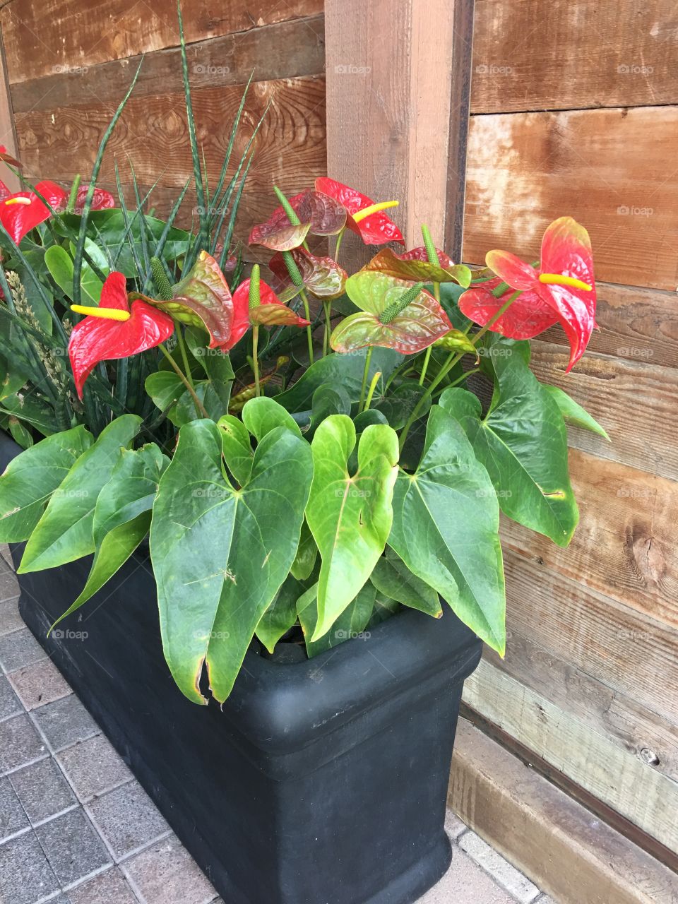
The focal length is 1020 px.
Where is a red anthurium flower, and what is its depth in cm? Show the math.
Pixel: (542, 289)
Edge pixels: (475, 322), (591, 264)
Span in the image = √((591 − 475)² + (322 − 264)²) = 130 px
Actual span ≈ 12.0 cm
Depth = focal length × actual span / span in the image = 1020 × 12.0 / 130 = 94.2 cm
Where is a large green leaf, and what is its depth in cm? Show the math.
Pixel: (224, 548)
Edge pixels: (189, 697), (270, 431)
Span in the image = √((270 − 189)² + (697 − 431)²) = 278 px
Actual span ≈ 25.7 cm
Depth = focal length × actual span / span in the image = 1020 × 25.7 / 278 = 94.3 cm
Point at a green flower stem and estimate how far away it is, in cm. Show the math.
Pixel: (449, 366)
Edge pixels: (399, 442), (514, 292)
Span in the image = √((514 − 399)² + (442 − 292)²) = 189 px
Actual span ≈ 20.0 cm
Depth = focal length × actual span / span in the image = 1020 × 20.0 / 189 = 107.9 cm
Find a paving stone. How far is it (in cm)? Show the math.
Pixel: (126, 819)
Edge pixels: (96, 799), (157, 838)
Span in the image = √((157 − 96)² + (838 − 799)²) = 72 px
Actual span ≈ 9.8 cm
Depth = focal length × actual span / span in the image = 1020 × 9.8 / 72 = 138.8 cm
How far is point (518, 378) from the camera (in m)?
1.089
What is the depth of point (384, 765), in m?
1.162
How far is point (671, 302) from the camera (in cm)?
106.7
